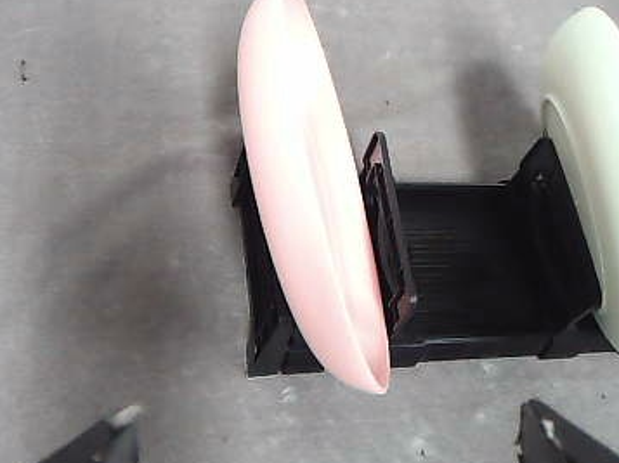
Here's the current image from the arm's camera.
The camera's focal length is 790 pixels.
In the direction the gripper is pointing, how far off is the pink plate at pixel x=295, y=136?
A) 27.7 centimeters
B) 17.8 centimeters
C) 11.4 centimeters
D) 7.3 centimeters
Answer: B) 17.8 centimeters
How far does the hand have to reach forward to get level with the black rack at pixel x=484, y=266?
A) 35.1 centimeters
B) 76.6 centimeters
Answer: A) 35.1 centimeters
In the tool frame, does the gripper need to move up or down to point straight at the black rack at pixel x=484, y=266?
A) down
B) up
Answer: A) down
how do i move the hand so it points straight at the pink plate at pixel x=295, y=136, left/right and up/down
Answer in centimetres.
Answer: left by 1.4 centimeters, up by 0.6 centimeters
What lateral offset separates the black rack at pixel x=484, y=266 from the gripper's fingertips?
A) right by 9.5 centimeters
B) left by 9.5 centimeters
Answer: A) right by 9.5 centimeters
